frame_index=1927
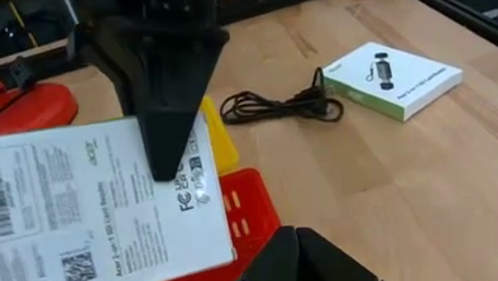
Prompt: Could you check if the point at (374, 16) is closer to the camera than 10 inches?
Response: no

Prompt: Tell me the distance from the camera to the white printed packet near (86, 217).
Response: 7.4 inches

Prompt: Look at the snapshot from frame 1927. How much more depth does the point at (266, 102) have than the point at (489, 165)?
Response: 4.8 inches

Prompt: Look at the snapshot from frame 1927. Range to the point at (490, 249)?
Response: 9.7 inches

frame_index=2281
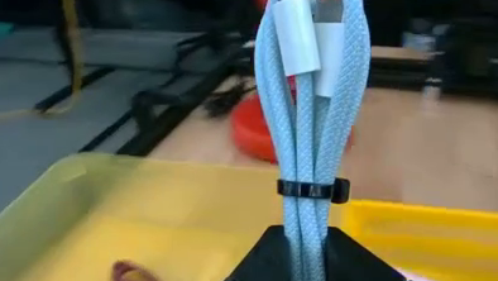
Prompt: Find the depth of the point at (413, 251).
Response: 11.8 inches

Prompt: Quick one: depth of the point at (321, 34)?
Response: 3.7 inches

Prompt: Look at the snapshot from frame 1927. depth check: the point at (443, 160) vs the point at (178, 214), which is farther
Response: the point at (443, 160)

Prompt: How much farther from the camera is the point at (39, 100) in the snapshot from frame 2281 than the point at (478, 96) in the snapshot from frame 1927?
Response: 100.4 inches

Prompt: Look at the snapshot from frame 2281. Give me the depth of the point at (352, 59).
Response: 3.6 inches

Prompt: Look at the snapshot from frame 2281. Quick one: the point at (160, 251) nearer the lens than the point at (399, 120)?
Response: yes

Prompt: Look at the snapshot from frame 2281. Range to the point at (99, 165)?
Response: 14.6 inches

